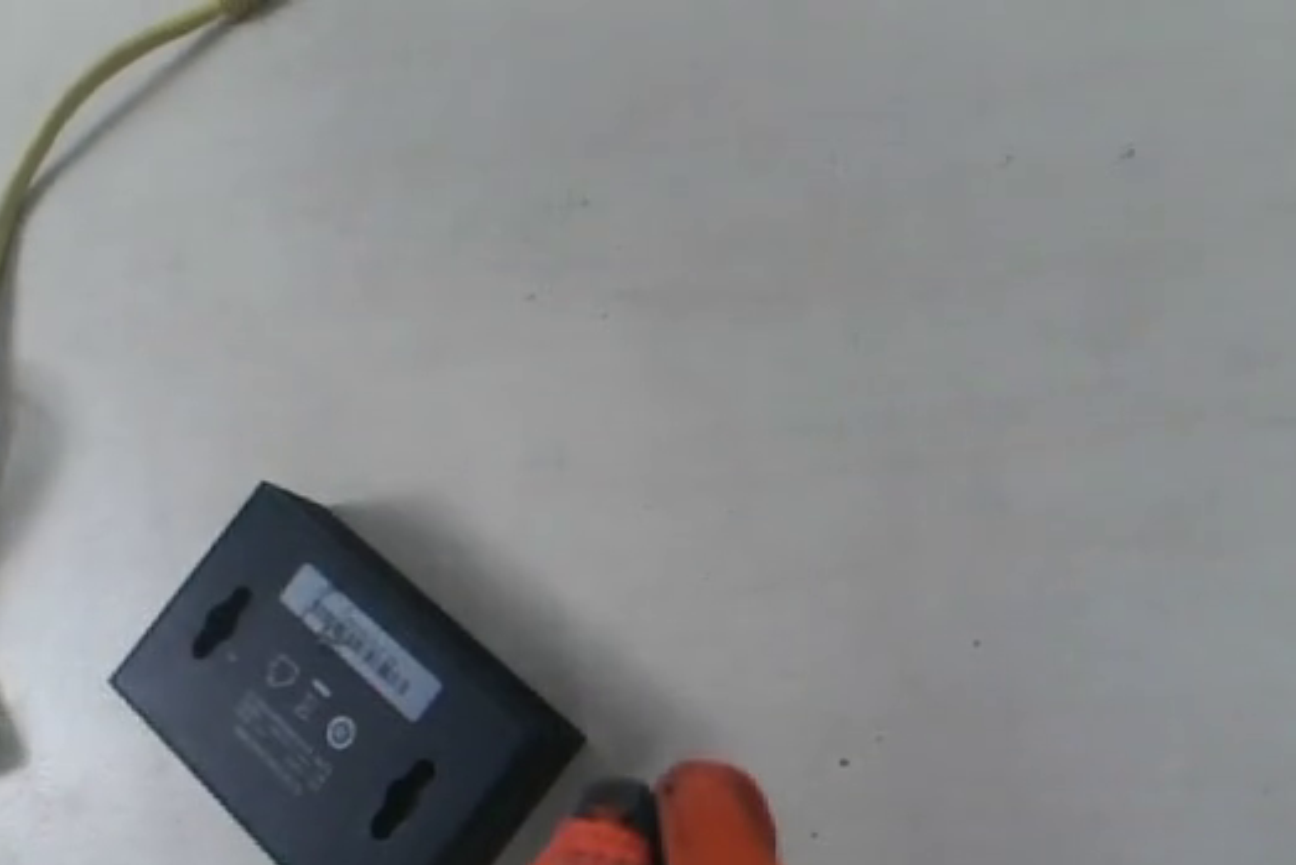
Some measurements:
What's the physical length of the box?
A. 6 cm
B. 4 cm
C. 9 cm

C.

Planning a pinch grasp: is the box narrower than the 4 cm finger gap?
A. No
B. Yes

A.

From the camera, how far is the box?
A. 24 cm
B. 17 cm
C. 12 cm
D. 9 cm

A.

